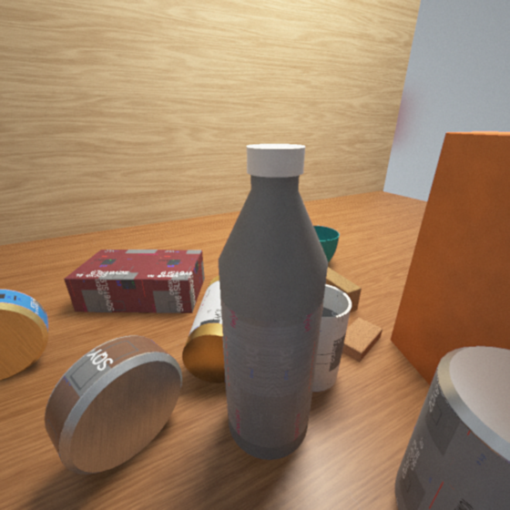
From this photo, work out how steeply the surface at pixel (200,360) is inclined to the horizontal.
90 deg
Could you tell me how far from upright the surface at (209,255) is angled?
90 deg
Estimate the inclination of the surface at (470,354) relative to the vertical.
90 deg
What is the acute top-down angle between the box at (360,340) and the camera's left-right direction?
45 deg
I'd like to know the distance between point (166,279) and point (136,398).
168 millimetres
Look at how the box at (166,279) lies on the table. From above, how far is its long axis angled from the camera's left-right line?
1 deg
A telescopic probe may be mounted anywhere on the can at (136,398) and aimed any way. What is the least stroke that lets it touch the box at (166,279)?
115 millimetres
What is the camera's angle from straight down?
65 deg
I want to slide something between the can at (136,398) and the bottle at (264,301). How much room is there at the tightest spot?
36 millimetres
